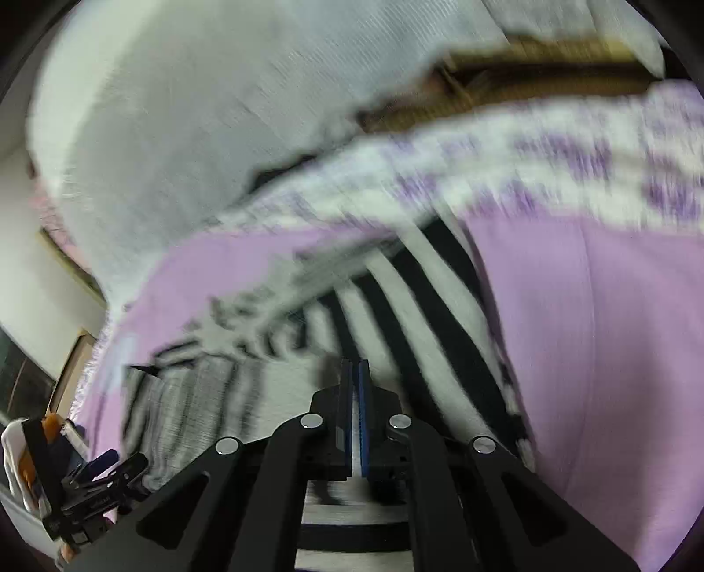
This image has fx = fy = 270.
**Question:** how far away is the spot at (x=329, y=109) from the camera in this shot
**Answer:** Around 39.5 cm

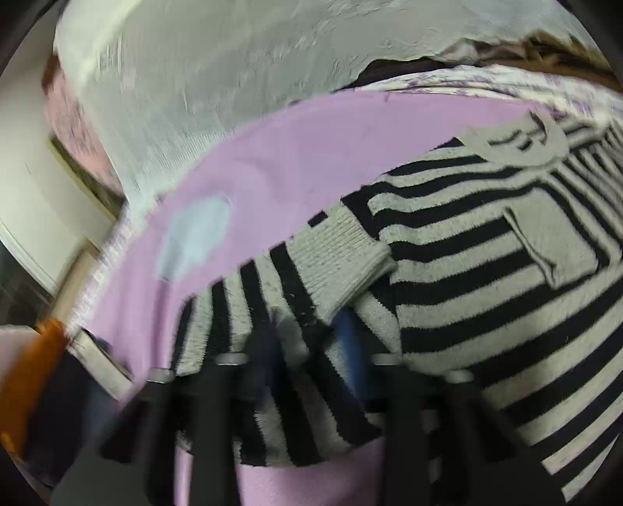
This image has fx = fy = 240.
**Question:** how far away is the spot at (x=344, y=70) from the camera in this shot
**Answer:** Around 42.4 cm

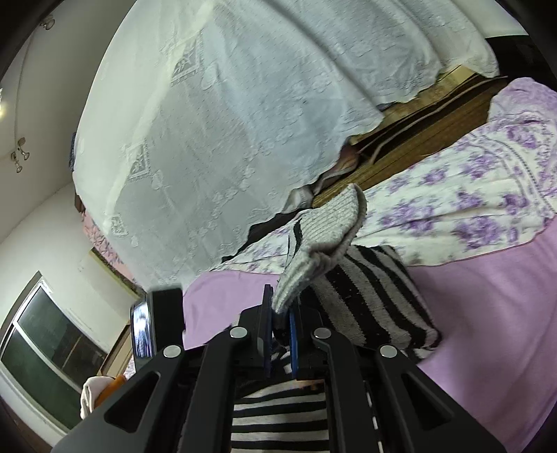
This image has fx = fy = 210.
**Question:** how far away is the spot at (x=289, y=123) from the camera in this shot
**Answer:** Around 47.7 cm

